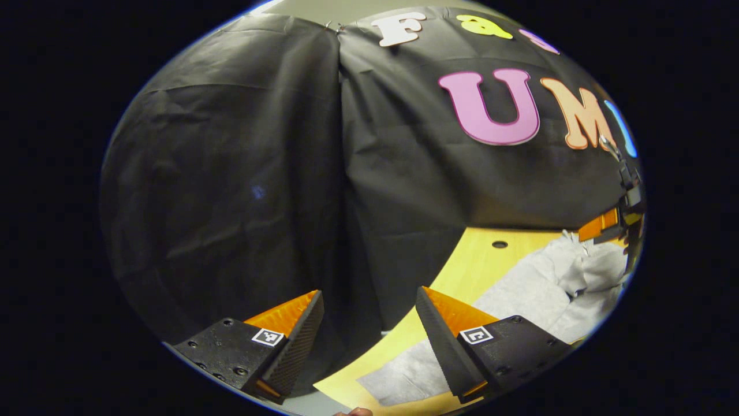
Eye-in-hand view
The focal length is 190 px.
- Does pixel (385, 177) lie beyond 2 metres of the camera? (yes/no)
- No
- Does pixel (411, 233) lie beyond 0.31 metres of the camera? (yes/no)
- Yes
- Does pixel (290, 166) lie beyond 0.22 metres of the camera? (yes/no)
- Yes
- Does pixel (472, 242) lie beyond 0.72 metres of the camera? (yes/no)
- No
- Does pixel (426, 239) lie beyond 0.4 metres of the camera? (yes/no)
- Yes
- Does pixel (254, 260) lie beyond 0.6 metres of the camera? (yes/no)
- No
